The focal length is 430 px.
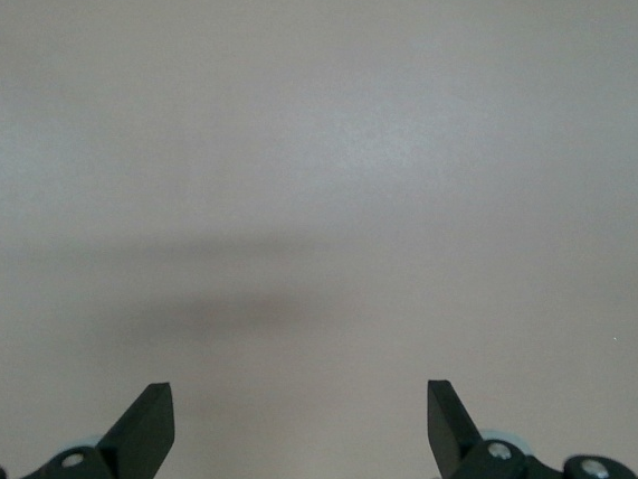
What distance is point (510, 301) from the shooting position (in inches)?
22.80

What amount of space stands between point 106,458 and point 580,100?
62.6cm

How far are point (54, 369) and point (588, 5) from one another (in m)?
0.842

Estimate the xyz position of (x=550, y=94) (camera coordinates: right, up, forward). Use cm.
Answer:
(29.7, 18.6, 54.1)

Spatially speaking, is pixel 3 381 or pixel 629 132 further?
pixel 3 381

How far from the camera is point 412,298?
578 mm

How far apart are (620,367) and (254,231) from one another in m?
0.541

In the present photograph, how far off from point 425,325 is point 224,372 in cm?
27.9

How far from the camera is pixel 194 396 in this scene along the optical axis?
0.595m

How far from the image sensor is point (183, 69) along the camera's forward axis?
0.537m

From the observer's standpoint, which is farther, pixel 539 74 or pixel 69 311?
pixel 69 311

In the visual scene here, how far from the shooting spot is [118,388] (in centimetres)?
59.3

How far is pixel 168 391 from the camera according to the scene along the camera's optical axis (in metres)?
0.164

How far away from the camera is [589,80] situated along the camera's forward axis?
53.8 cm

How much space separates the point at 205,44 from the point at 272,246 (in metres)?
0.266

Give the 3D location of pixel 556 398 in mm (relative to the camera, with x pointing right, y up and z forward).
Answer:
(334, -224, 599)

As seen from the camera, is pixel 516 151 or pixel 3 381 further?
pixel 3 381

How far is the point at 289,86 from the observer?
540 millimetres

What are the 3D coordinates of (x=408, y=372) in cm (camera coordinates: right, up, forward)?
(12.2, -18.1, 59.1)

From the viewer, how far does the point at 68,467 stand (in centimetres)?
10.3

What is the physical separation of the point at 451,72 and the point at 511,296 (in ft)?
1.000
